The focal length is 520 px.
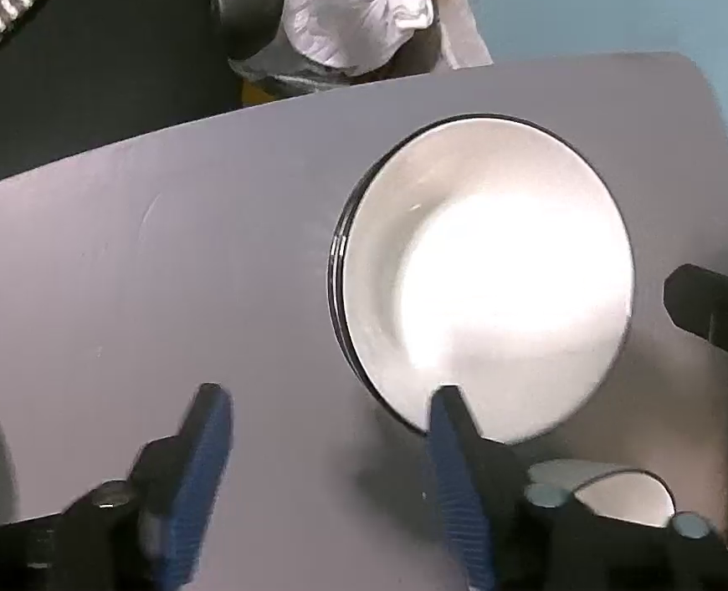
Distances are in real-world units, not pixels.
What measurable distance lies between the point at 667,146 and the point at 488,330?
0.583 feet

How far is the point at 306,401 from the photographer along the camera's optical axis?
0.738 feet

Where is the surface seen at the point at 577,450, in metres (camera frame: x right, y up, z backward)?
(0.118, -0.086, -0.257)

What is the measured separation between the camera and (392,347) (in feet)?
0.653

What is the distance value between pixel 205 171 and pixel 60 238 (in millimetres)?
73

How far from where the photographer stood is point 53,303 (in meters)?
0.198

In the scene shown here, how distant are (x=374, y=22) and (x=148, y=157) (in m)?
0.450

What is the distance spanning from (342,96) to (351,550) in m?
0.218

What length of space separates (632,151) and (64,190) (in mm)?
296

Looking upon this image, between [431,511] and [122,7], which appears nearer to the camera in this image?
[431,511]

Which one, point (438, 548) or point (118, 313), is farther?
point (438, 548)

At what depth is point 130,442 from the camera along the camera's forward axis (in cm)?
20.8

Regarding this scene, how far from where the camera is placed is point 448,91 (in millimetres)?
233

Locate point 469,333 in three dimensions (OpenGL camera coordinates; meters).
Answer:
(0.043, -0.016, -0.208)

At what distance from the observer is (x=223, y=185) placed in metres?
0.213

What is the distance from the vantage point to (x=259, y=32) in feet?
0.939

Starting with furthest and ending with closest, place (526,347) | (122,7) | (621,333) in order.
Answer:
1. (122,7)
2. (526,347)
3. (621,333)

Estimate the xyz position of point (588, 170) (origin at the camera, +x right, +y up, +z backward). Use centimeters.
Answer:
(8.0, 4.3, -16.6)

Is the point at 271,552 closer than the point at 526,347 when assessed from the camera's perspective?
No

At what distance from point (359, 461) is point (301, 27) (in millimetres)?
540

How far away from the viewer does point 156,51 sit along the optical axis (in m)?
0.403

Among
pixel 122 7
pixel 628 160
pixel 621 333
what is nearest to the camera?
pixel 621 333

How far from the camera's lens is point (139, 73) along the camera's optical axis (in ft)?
1.320
